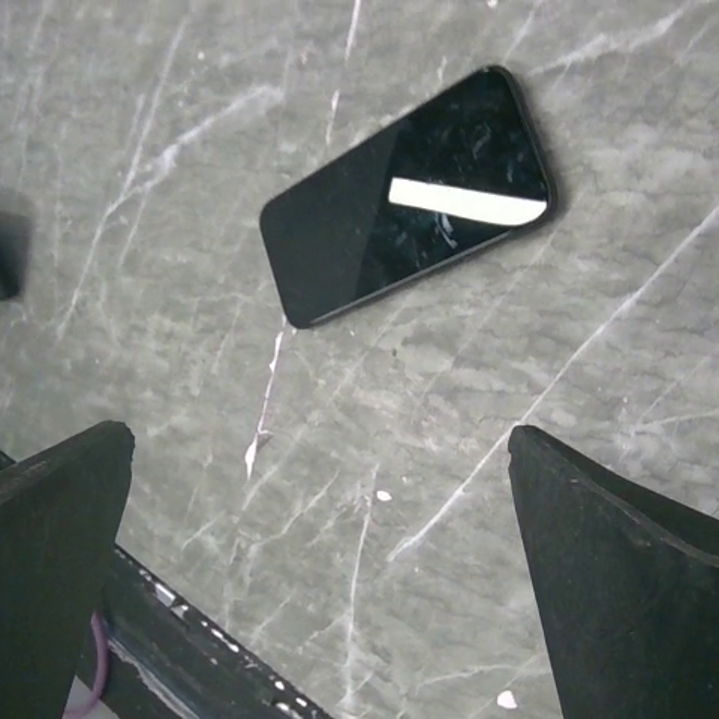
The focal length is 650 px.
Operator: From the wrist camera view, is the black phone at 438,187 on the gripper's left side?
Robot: no
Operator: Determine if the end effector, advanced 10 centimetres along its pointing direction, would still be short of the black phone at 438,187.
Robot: yes
